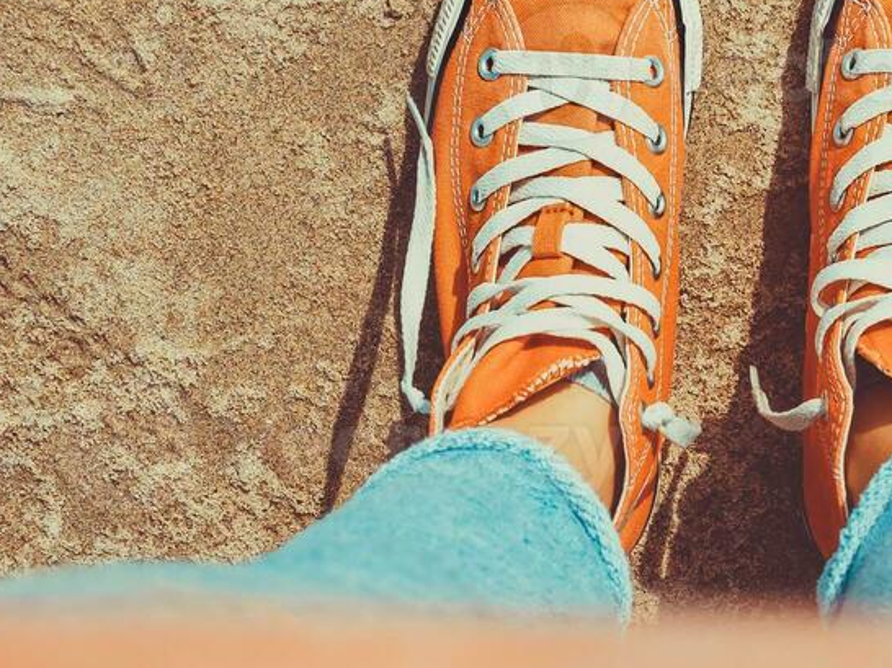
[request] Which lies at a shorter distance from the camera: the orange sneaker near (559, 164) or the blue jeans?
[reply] Should be the blue jeans.
